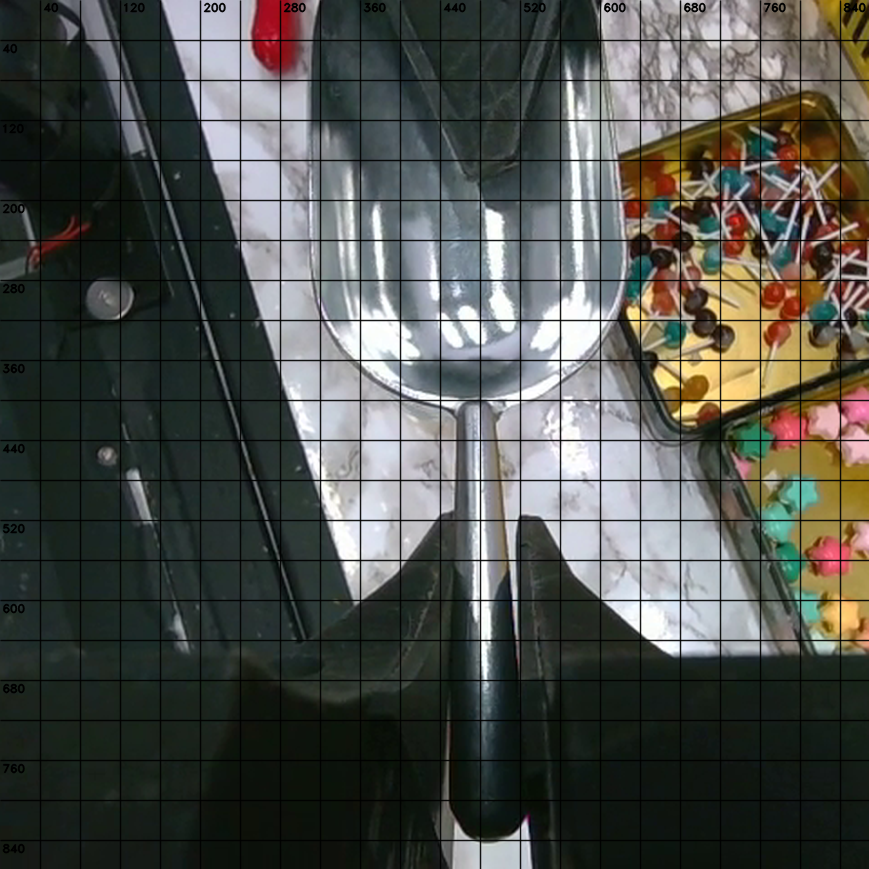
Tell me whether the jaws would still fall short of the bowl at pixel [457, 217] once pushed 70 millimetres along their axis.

No.

